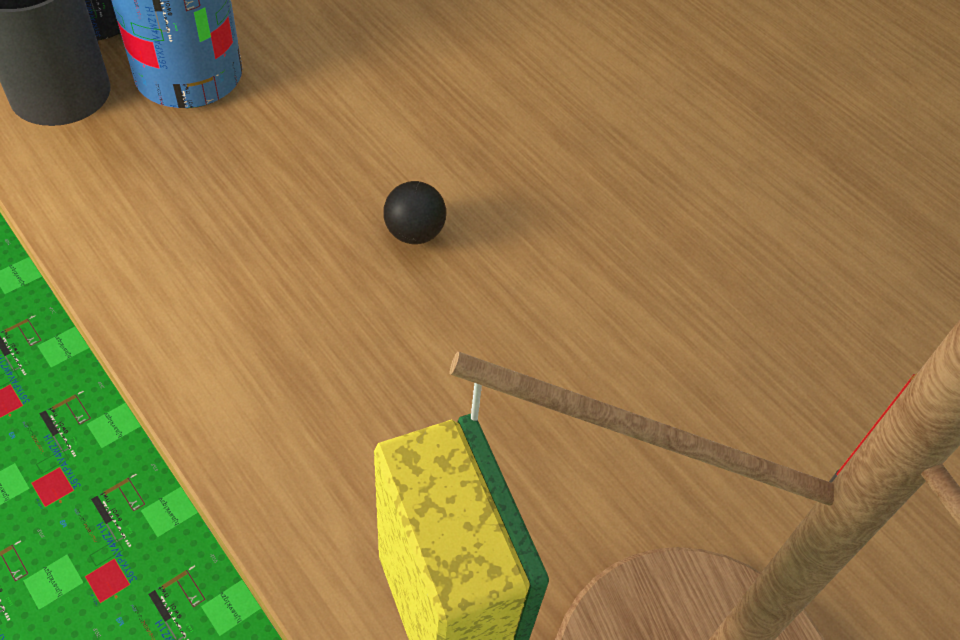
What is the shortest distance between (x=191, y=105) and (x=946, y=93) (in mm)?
599

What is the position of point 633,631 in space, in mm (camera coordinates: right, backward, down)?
(81, -532, 165)

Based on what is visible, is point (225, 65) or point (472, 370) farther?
point (225, 65)

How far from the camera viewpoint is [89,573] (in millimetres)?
1462

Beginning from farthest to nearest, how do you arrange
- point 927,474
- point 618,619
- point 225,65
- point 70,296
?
point 225,65 → point 70,296 → point 618,619 → point 927,474

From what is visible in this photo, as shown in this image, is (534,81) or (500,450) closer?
(500,450)

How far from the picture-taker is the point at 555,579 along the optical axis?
561mm

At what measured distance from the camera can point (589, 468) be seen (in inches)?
23.69

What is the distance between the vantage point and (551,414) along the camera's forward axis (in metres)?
0.622

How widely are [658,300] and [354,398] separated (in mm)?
215

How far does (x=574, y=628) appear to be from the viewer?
531 millimetres

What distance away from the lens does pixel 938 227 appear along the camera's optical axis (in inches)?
28.83

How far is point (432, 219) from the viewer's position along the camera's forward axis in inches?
26.18

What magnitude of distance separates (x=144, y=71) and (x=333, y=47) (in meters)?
0.153

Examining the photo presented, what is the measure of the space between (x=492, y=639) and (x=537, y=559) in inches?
1.64

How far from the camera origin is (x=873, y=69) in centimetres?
83.0

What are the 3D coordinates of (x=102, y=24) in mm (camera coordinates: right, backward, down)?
(-292, -776, -228)
